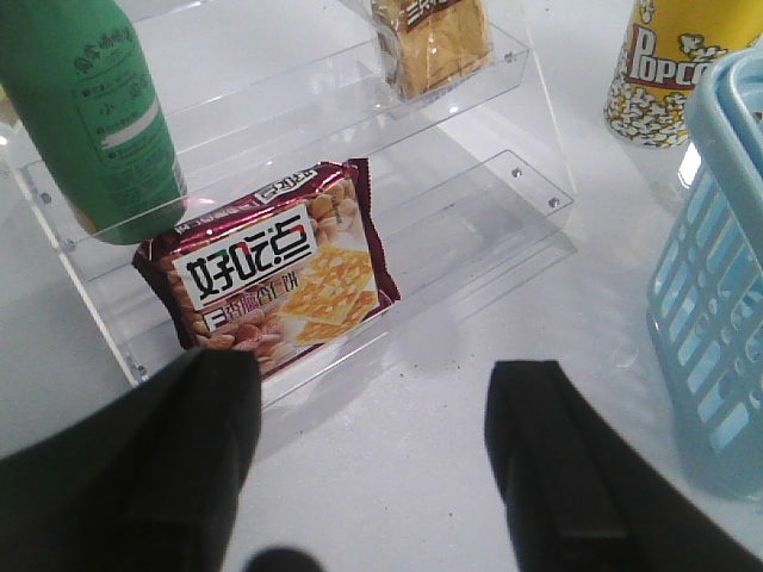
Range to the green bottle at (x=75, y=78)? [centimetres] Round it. 26 cm.
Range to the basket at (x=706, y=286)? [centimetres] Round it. 34 cm.
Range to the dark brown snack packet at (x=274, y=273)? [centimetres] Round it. 35 cm.
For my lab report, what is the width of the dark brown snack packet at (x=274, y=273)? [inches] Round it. 5 in.
